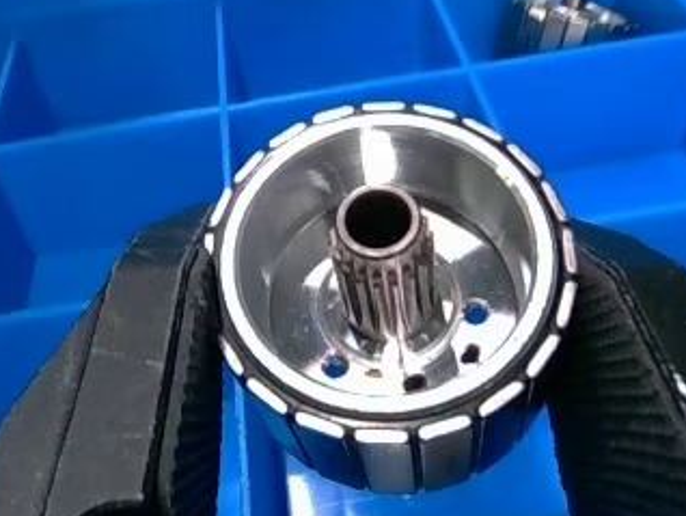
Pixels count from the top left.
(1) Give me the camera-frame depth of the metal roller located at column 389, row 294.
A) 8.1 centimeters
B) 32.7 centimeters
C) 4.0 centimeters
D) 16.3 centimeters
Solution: A)
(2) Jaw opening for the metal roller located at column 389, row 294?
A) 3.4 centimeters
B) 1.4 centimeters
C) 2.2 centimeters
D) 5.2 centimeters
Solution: A)
